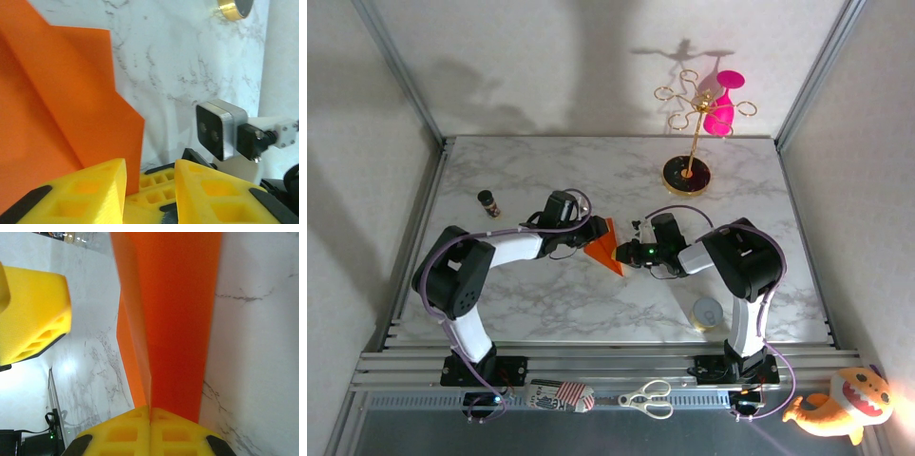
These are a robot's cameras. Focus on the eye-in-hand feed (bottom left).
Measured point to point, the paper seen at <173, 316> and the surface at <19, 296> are 72mm apart.
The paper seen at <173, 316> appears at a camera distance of 84mm.
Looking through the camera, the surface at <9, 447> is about 354mm away.
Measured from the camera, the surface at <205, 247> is 75mm away.
